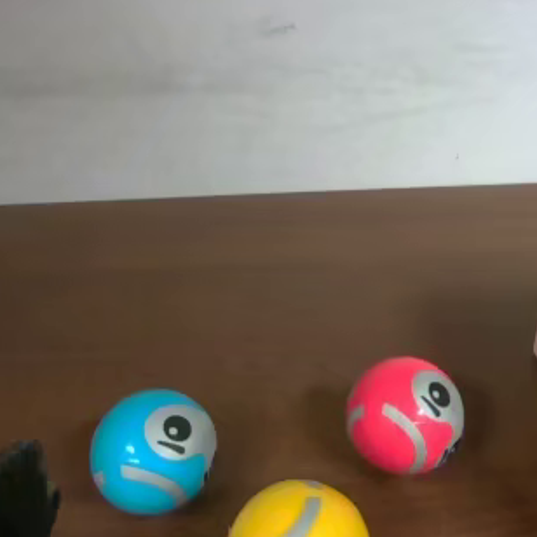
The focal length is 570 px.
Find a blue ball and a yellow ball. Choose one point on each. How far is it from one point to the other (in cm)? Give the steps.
Blue ball: pixel (154, 448), depth ≈ 25.0 cm
Yellow ball: pixel (297, 534), depth ≈ 20.9 cm
Difference in the image plane ≈ 6.8 cm
Depth difference = 25.0 - 20.9 = 4.1 cm
Distance = sqrt(difference in the image plane^2 + depth difference^2) = sqrt(6.8^2 + 4.1^2) = 7.9 cm
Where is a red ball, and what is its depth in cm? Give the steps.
Location: (405, 410)
Edge pixels: (347, 415), (462, 415)
Size in the image = 462 - 347 = 115 px
Actual size ≈ 5.6 cm
Distance = focal length * actual size / size in the image = 570 * 5.6 / 115 = 27.8 cm
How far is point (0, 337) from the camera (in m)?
0.417
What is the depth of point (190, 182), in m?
0.618
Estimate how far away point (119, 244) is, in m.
0.536
